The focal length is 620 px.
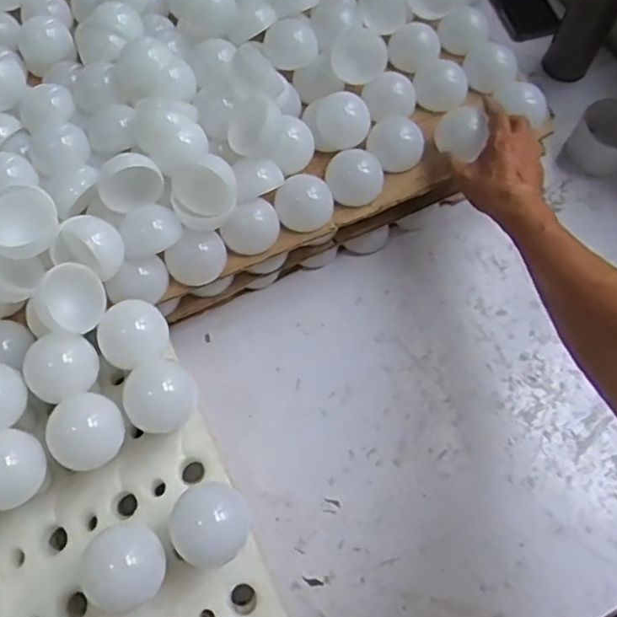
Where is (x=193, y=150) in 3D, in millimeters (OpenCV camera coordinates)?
(-118, -162, 620)

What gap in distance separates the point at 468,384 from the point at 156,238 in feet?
1.277

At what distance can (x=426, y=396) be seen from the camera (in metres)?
0.729

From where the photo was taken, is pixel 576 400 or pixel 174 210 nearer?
pixel 174 210

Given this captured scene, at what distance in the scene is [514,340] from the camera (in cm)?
75.5

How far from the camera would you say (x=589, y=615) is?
0.659 meters

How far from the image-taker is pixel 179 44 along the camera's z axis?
0.707 meters

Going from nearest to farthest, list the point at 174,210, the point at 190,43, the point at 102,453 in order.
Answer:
the point at 102,453
the point at 174,210
the point at 190,43

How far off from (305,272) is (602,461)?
388mm

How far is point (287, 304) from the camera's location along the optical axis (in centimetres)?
75.9

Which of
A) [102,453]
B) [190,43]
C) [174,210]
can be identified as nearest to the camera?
[102,453]

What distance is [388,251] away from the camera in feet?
2.591

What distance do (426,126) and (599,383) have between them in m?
0.357

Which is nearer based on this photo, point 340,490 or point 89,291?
point 89,291

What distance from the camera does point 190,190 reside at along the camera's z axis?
62.0cm

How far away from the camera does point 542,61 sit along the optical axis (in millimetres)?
887

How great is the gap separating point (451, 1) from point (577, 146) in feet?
0.813

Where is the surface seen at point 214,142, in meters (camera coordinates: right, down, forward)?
(-0.107, -0.190, 0.689)

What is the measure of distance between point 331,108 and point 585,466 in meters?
0.482

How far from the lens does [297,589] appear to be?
2.122ft

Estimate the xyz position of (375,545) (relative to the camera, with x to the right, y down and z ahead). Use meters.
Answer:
(0.068, 0.242, 0.668)

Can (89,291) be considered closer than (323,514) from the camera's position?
Yes

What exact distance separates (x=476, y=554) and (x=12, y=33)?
2.696 feet
